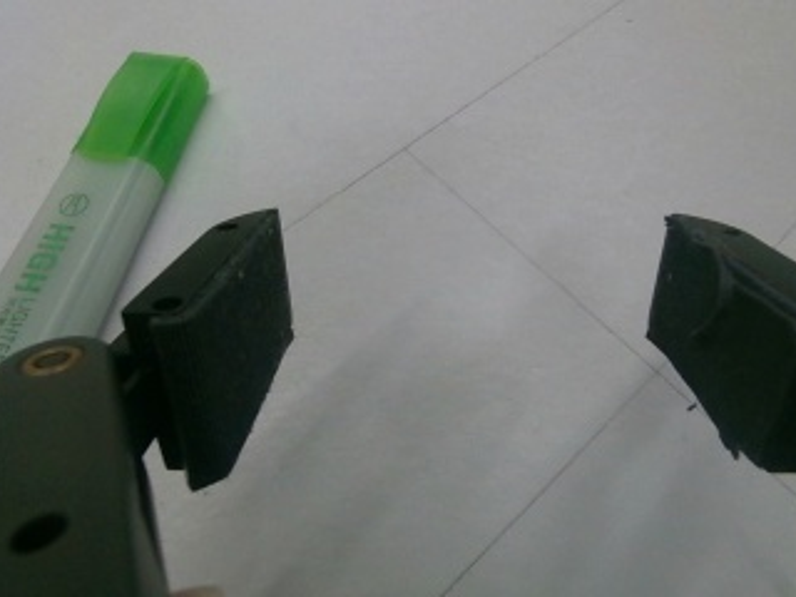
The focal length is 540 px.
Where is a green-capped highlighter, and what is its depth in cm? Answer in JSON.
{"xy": [95, 235], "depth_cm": 13.2}
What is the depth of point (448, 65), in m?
0.17
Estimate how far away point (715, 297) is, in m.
0.09
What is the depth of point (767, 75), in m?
0.17
